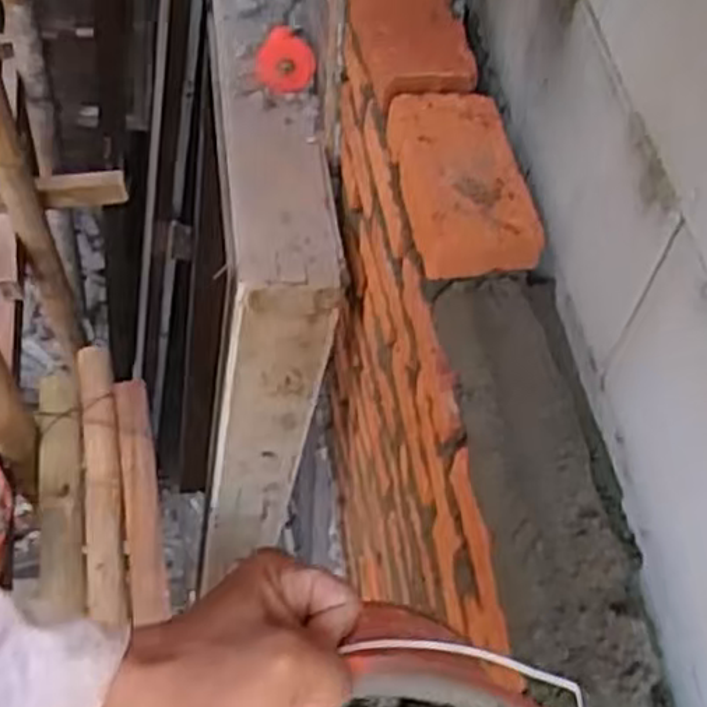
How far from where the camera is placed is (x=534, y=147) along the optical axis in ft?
3.13

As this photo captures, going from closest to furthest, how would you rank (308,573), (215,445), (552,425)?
(308,573) < (552,425) < (215,445)

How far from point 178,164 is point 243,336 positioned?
0.76 metres

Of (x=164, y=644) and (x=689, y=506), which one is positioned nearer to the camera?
(x=164, y=644)

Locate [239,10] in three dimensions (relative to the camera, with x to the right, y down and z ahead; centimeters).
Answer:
(-17.4, -52.1, 142.6)

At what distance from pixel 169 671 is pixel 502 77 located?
0.83m

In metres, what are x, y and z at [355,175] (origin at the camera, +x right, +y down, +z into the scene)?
(0.002, -0.228, 1.197)

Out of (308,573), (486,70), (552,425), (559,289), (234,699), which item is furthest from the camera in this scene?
(486,70)

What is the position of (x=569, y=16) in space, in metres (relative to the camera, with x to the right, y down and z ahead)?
(0.185, -0.288, 0.805)

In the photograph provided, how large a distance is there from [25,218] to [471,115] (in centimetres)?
132.1

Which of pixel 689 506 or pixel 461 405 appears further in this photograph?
pixel 461 405

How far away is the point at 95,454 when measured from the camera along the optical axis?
5.274 feet

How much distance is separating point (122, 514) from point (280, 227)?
0.64 meters

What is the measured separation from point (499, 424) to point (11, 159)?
4.550 feet

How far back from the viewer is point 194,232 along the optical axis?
195.9 centimetres

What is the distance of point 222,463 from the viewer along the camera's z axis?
58.24 inches

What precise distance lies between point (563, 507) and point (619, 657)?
0.395 feet

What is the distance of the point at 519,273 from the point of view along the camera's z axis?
0.88 m

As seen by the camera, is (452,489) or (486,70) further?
(486,70)

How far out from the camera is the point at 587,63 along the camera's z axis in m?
0.78

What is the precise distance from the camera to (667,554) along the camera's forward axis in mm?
717

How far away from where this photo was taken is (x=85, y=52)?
2.32m

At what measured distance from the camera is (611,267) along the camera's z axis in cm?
75.0
